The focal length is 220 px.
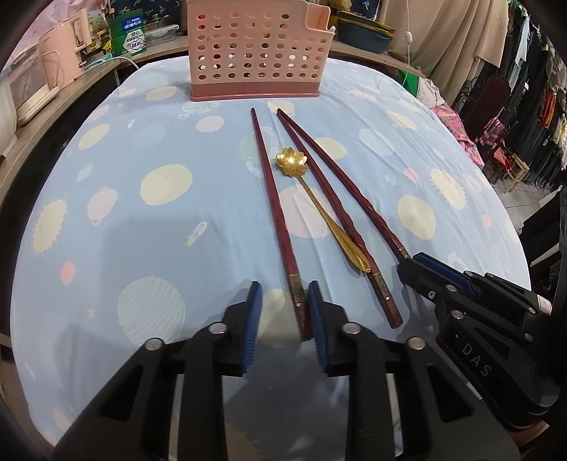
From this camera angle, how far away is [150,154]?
0.570 feet

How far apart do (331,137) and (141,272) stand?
8.41 inches

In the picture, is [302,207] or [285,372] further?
[302,207]

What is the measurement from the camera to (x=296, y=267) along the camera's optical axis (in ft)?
0.440

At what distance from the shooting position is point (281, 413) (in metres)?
0.088

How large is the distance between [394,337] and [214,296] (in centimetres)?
11.7

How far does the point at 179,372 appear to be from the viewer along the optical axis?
0.210 feet

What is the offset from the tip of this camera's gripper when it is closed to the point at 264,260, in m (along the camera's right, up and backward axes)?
(-0.012, 0.016, -0.006)

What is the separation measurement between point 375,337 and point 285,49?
0.293 m

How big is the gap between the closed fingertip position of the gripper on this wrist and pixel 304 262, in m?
0.021

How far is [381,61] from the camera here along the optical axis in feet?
1.751

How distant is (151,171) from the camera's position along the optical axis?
163 mm

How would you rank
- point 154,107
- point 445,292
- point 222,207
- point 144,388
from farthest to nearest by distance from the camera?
point 154,107
point 222,207
point 445,292
point 144,388

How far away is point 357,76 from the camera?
0.383 meters

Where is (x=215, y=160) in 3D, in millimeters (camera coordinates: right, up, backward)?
(-60, 60, -176)

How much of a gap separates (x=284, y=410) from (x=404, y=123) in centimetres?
36.9

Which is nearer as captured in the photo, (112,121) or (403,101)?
(112,121)

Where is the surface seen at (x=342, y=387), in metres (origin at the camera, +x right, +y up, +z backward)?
(0.034, -0.091, -0.099)

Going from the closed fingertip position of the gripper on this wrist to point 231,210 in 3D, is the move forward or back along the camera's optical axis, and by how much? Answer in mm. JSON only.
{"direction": "forward", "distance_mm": 22}

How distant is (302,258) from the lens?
140 mm

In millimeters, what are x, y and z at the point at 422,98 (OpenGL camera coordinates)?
(626, 594, -699)

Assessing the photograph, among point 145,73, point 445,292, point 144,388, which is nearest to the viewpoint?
point 144,388

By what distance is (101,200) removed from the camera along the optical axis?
0.141 m

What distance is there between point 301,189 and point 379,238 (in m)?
0.072

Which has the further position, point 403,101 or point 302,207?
point 403,101

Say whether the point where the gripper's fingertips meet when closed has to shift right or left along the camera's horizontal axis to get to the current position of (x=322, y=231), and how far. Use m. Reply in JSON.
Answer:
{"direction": "right", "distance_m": 0.027}

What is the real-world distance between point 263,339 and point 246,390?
0.032 m
